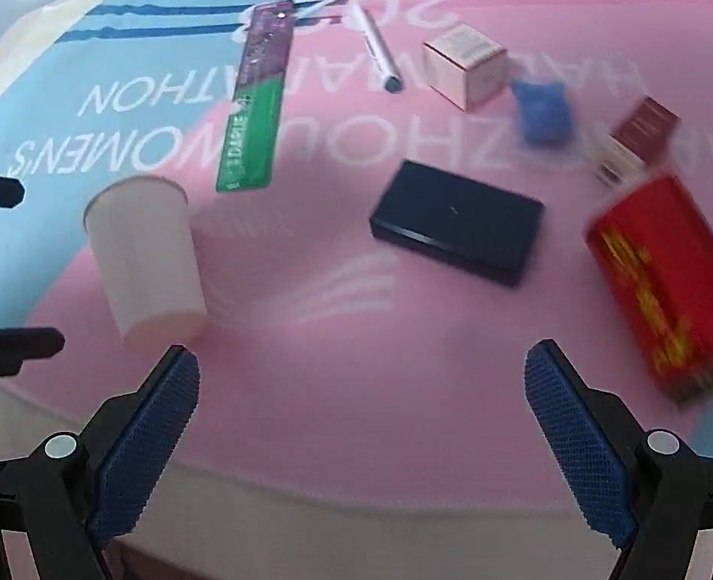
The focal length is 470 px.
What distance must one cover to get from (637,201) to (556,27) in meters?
0.233

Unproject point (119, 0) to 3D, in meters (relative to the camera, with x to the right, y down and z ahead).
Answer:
(-0.346, -0.402, 0.503)

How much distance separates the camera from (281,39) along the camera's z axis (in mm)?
370

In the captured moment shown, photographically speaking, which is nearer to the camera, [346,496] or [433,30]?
[346,496]

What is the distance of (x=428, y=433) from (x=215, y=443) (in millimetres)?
116

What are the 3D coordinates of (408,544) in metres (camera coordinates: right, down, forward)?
(0.025, 0.127, 0.205)

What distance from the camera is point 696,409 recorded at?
19.8 cm

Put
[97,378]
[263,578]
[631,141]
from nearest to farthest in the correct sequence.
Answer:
[263,578], [631,141], [97,378]

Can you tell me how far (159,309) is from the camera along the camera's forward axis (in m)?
0.224

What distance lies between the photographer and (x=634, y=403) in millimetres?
208

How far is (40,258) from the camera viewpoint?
0.323 m

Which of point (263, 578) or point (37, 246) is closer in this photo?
point (263, 578)

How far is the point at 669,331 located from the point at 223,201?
0.281 meters

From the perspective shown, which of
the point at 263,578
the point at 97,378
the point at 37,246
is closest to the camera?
the point at 263,578

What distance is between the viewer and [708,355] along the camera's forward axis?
0.155 metres

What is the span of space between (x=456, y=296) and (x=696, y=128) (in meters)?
0.231

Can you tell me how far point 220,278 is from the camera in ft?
0.929

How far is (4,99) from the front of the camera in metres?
0.462

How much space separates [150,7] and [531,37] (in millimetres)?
460

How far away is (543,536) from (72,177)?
44.4 cm

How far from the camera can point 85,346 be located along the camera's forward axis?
28.2 centimetres

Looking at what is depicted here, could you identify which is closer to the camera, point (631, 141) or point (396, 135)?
point (631, 141)

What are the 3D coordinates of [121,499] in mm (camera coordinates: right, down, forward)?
(-43, 40, 71)
